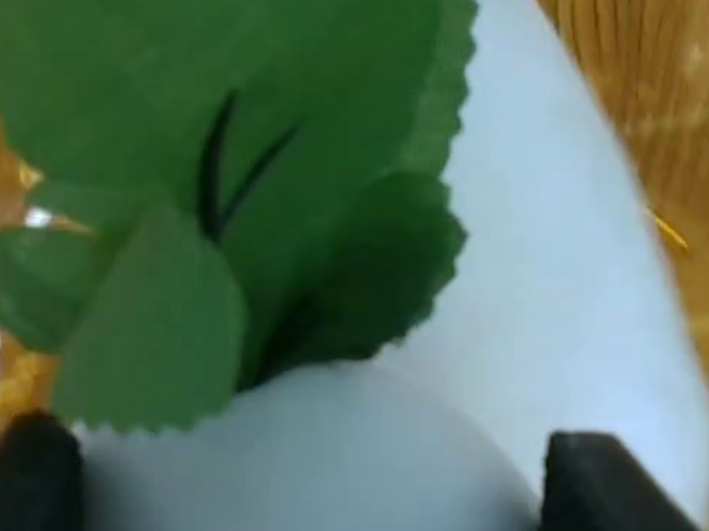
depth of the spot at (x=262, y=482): 4.0 inches
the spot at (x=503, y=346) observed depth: 7.8 inches
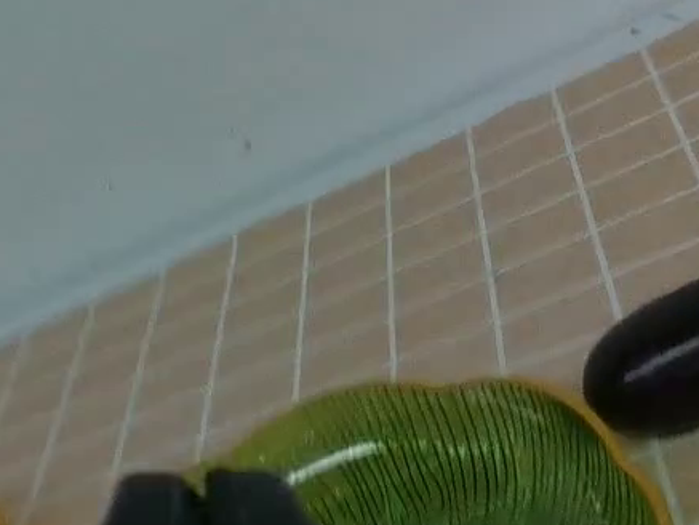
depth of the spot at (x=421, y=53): 23.2 inches
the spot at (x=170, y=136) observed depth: 23.7 inches
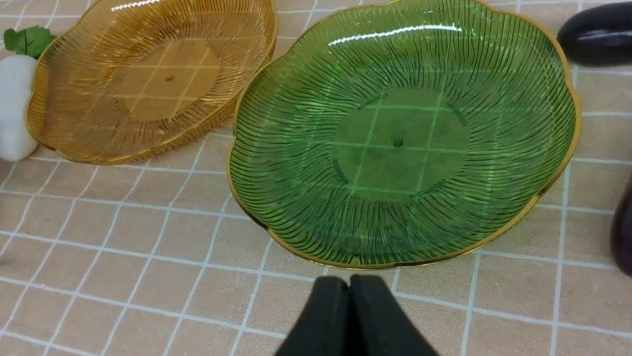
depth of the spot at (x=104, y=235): 18.7 inches
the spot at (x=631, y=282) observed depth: 12.1 inches
